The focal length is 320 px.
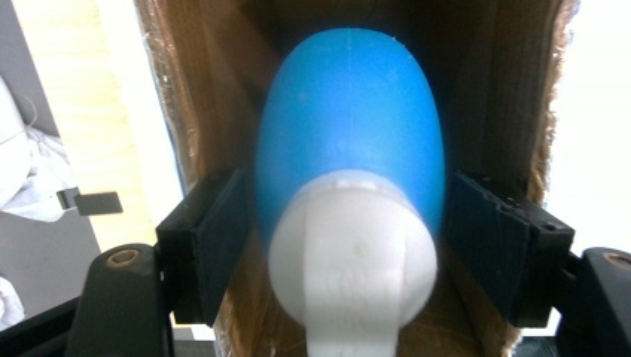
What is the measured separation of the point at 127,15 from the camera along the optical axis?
23.5 cm

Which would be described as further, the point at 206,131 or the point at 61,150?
the point at 61,150

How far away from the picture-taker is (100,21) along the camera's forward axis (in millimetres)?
244

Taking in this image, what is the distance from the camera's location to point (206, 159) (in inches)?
3.27

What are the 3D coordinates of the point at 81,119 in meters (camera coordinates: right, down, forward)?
(-0.202, -0.051, 0.276)

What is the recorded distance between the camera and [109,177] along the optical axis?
0.293 meters

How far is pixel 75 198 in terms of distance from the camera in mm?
305

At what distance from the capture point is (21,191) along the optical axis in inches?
39.39

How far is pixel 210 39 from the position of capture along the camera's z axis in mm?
106

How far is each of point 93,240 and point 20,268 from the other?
0.326 metres

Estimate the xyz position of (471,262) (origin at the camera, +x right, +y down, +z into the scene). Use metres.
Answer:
(0.040, 0.022, 0.082)

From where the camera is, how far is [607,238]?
254 mm

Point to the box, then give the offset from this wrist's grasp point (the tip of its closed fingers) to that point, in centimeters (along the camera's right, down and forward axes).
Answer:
(216, 95), offset (-4.3, -3.4, -0.4)

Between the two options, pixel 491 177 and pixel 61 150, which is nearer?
pixel 491 177

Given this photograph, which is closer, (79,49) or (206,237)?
(206,237)

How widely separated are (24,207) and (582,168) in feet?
4.522

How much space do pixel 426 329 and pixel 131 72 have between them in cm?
26.4
